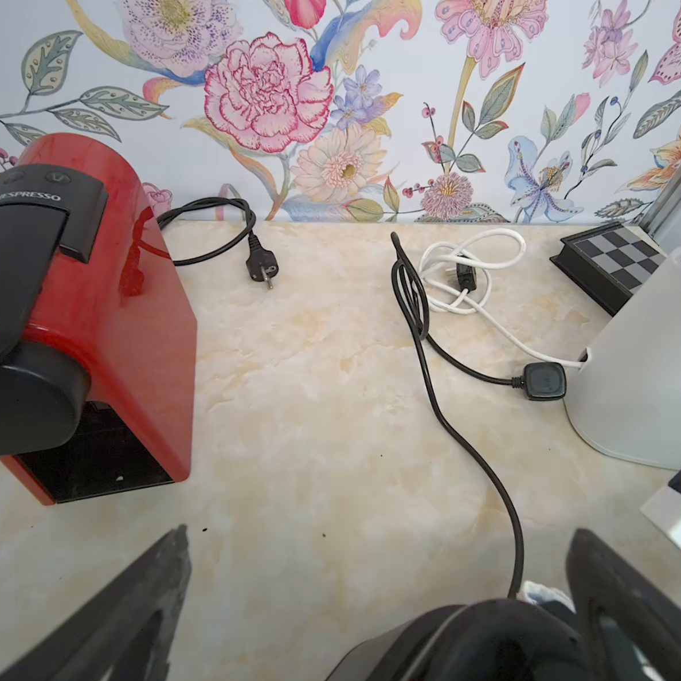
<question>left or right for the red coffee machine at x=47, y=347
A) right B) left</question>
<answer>B) left</answer>
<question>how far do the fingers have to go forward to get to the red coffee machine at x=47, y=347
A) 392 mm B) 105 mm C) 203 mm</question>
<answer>B) 105 mm</answer>
